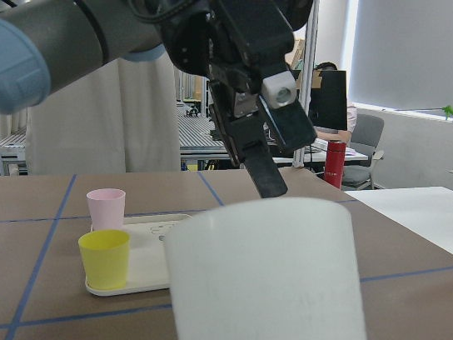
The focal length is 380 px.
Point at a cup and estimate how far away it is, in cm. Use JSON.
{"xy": [104, 249], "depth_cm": 57.9}
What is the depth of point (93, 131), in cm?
179.4
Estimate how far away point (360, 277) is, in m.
0.70
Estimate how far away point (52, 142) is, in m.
1.77
